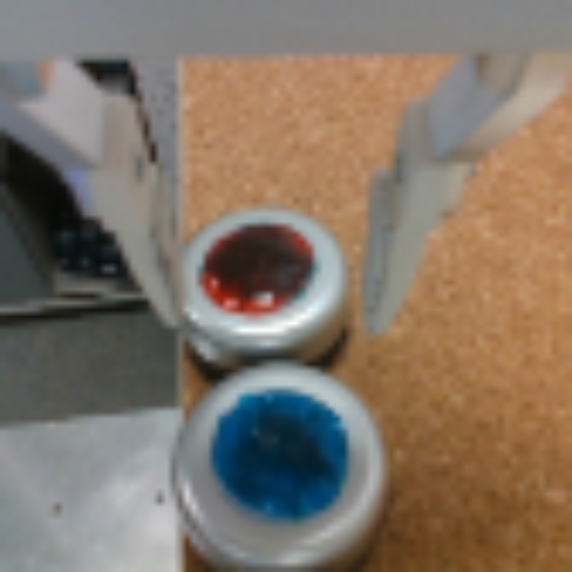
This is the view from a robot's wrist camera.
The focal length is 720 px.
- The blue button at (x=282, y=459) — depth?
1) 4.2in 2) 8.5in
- 2) 8.5in
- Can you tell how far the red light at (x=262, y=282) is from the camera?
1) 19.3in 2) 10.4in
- 2) 10.4in
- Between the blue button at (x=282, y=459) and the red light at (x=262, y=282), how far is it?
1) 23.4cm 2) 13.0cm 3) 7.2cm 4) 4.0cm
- 3) 7.2cm
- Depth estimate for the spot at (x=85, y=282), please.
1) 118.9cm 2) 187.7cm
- 2) 187.7cm
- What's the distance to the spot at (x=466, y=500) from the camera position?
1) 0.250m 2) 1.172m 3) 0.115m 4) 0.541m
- 1) 0.250m
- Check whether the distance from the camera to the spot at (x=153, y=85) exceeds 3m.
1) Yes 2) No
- 2) No
